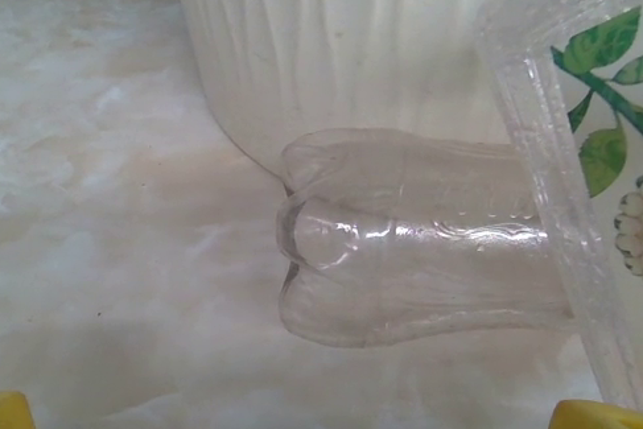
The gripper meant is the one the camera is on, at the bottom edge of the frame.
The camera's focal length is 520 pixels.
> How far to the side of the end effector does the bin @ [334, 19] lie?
Right by 0.4 inches
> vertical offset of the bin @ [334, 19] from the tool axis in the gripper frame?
Up by 2.5 inches
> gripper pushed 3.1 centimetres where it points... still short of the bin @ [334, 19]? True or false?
True
